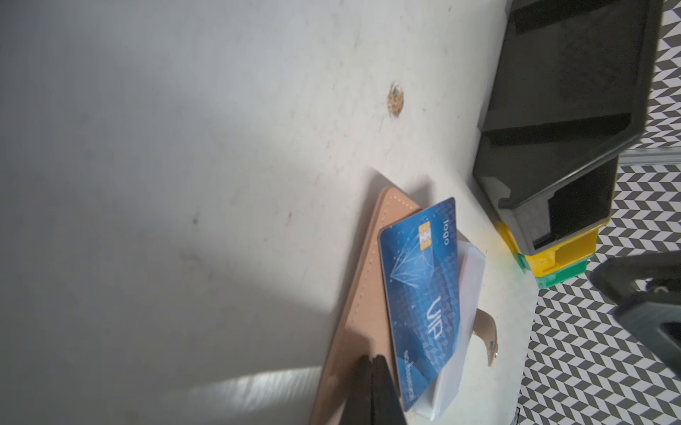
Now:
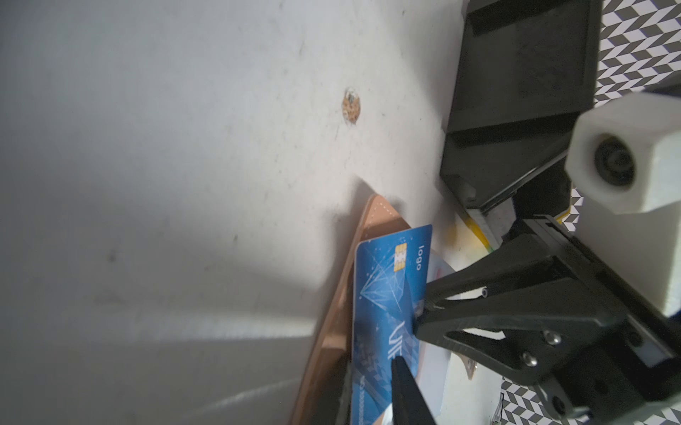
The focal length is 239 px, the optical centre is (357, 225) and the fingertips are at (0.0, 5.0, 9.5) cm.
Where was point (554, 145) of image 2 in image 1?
[598, 148]
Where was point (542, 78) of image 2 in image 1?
[587, 79]
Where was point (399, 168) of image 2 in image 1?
[434, 164]
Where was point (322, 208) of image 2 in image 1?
[364, 195]
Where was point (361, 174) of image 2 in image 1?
[400, 166]
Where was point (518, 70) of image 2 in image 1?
[563, 70]
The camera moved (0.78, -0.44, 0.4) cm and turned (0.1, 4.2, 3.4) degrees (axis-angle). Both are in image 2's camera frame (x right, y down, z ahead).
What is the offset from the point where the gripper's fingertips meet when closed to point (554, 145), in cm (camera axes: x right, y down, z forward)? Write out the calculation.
Match in image 1: (598, 148)
Lens distortion: small
Corrected for the turn = (598, 148) rotated by (-0.1, -4.2, -3.4) degrees = (560, 141)
Disparity in x = 560 − 554 = 6 px, too small to triangulate
Estimated depth ≈ 13.0 cm
Right of the camera ≈ 10.7 cm
Down from the camera ≈ -4.2 cm
Offset = (right, down, depth) − fingertips = (10.7, -4.2, 13.0) − (0.0, 5.0, 9.5) = (10.7, -9.2, 3.5) cm
Between the fingers? no
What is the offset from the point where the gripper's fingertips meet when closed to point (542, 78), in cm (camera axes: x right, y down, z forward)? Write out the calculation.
Match in image 1: (587, 79)
Lens distortion: small
Corrected for the turn = (587, 79) rotated by (-0.1, -4.2, -3.4) degrees = (547, 77)
Disparity in x = 547 − 542 = 5 px, too small to triangulate
Estimated depth ≈ 14.2 cm
Right of the camera ≈ 10.9 cm
Down from the camera ≈ -8.3 cm
Offset = (right, down, depth) − fingertips = (10.9, -8.3, 14.2) − (0.0, 5.0, 9.5) = (10.9, -13.3, 4.7) cm
Between the fingers? no
